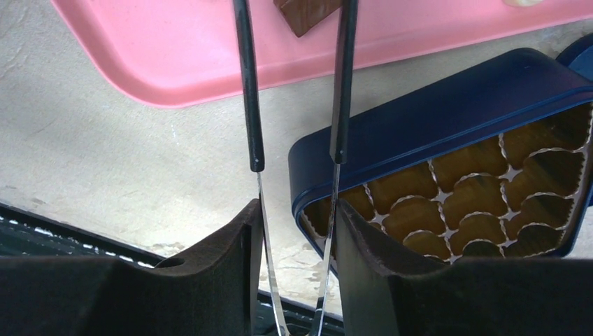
Prompt: How far to the left or right of where the gripper is pointing is the pink tray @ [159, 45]?
Response: 0.077 m to the left.

Prompt: How much further along its pointing direction must the tool tip go to reach the level of the navy tin @ [519, 87]?
Response: 0.058 m.

Prompt: For alignment with the navy tin @ [519, 87], is a rightward move of the end effector required?
Response: Yes.

Prompt: I need to line up with the chocolate @ [305, 13]. How far sideways?
Response: 0.003 m to the right.

